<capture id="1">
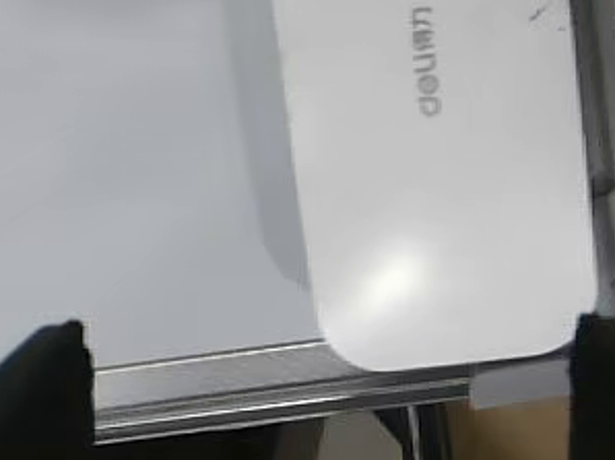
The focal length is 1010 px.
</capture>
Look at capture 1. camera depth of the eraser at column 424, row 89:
0.21 meters
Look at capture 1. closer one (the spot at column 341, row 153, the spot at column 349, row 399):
the spot at column 341, row 153
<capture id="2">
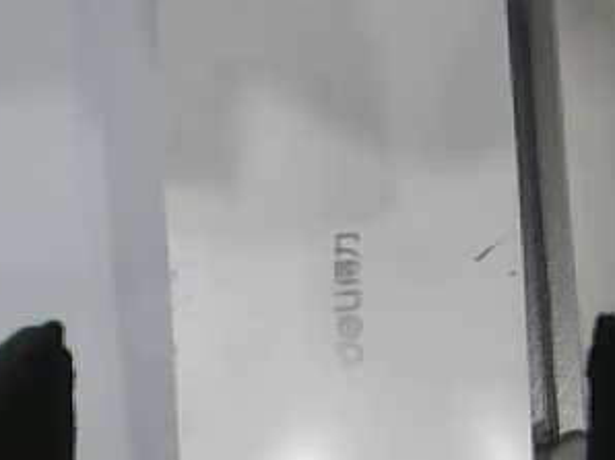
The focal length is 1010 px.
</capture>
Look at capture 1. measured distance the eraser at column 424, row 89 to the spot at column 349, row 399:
0.08 meters
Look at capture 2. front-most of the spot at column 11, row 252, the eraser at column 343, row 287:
the eraser at column 343, row 287
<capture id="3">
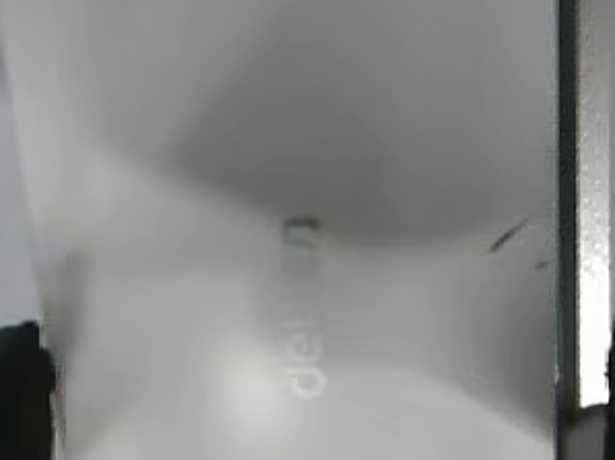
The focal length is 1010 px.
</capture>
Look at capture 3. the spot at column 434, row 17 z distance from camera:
0.11 meters
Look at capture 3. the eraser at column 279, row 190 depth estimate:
0.11 meters
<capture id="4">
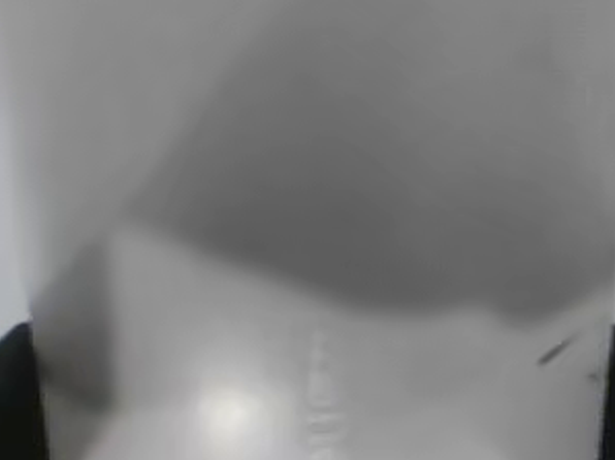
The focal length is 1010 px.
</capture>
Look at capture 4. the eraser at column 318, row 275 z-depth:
0.10 meters
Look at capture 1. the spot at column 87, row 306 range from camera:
0.26 meters
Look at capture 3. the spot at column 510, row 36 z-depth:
0.11 meters
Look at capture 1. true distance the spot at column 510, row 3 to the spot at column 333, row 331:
0.08 meters
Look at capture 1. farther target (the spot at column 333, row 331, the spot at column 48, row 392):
the spot at column 333, row 331
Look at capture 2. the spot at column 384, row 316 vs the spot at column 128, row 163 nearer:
the spot at column 384, row 316
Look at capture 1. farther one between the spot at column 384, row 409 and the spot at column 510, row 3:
the spot at column 384, row 409
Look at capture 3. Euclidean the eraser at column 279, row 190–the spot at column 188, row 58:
0.02 meters
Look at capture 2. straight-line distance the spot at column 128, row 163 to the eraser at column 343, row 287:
0.06 meters
